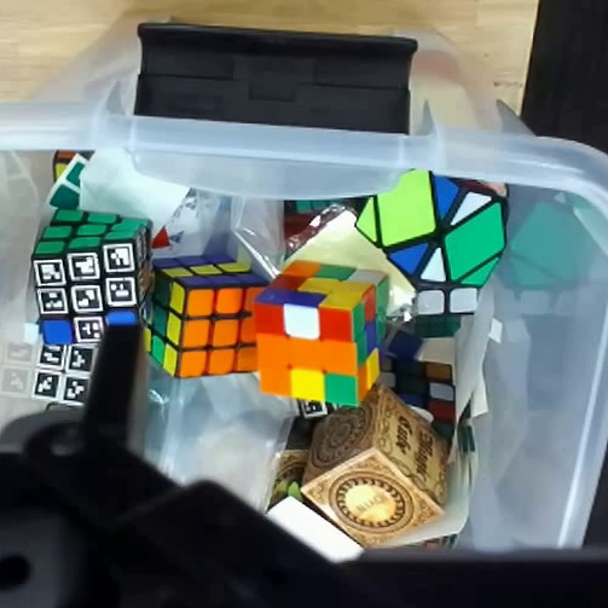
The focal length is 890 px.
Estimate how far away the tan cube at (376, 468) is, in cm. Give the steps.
Actual size ≈ 8.3 cm
Opposite edges: (324, 422), (433, 519)
Apparent size = √((433 − 324)² + (519 − 422)²) = 146 px
Distance from the camera = focal length × actual size / apparent size = 890 × 8.3 / 146 = 50.6 cm
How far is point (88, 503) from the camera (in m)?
0.103
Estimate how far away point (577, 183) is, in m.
0.318
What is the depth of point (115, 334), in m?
0.150
